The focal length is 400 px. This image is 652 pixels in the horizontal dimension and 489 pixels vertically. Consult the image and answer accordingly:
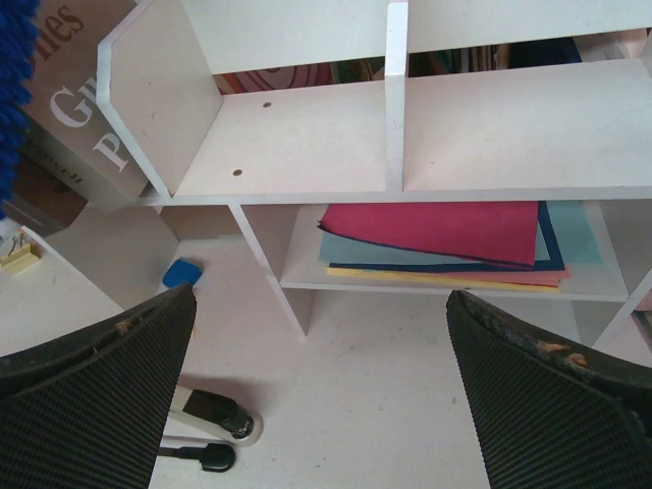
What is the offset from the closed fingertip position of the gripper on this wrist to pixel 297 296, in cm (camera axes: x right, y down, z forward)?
(-3.0, 3.8, 32.0)

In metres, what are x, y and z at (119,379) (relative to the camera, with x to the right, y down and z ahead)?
(-0.049, 0.031, 0.096)

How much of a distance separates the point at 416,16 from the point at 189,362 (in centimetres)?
45.6

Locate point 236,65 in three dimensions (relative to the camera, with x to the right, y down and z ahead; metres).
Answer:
(-0.082, -0.171, 0.375)

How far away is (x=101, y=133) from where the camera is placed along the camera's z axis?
29.1 centimetres

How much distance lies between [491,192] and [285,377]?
32.4 centimetres

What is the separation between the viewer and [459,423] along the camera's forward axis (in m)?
0.412

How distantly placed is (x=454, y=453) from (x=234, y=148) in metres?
0.360

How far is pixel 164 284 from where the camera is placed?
1.921ft

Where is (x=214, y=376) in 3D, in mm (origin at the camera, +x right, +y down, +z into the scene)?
(-137, 158, 497)

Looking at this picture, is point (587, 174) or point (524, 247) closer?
point (587, 174)

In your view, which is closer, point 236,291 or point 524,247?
point 524,247

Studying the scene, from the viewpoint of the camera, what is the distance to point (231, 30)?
34.7 cm

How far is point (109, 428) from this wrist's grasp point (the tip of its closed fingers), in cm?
7.9

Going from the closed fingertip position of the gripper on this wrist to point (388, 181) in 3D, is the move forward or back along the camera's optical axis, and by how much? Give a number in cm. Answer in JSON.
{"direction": "forward", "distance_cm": 12.7}

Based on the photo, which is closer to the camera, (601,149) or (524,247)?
(601,149)

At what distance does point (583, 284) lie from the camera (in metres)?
0.346

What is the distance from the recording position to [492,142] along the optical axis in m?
0.295

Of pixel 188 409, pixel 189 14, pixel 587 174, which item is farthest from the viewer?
pixel 188 409

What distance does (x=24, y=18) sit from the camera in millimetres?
224

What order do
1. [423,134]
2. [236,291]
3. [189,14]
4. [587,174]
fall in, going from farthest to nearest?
[236,291] > [189,14] > [423,134] > [587,174]

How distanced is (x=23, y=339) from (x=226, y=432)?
1.258 feet

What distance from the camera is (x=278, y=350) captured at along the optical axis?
501mm

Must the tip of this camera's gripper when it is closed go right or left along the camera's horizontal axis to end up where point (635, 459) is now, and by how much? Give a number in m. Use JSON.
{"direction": "right", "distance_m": 0.050}

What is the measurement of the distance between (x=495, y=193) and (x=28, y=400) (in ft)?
0.883

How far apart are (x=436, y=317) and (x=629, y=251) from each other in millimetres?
210

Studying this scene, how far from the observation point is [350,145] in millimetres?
325
